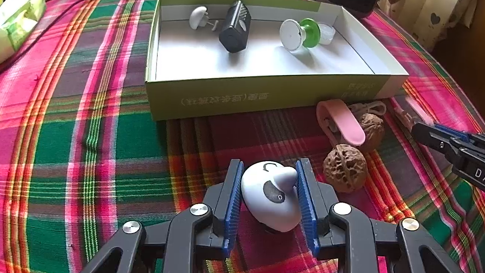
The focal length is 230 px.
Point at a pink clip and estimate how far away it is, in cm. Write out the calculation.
Pixel: (335, 110)
Endpoints: (325, 133), (353, 115)
Apparent size = sqrt((353 - 325)**2 + (133 - 115)**2) = 33 px
Physical size ~ 2.6 cm
Distance from the camera = focal length * physical size / apparent size = 230 * 2.6 / 33 = 18.1 cm
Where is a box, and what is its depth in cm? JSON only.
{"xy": [298, 82], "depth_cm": 15.7}
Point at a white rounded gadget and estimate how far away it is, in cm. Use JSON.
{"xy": [267, 185], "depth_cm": 10.0}
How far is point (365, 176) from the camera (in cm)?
13.2
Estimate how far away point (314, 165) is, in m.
0.154
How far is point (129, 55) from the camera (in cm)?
18.2
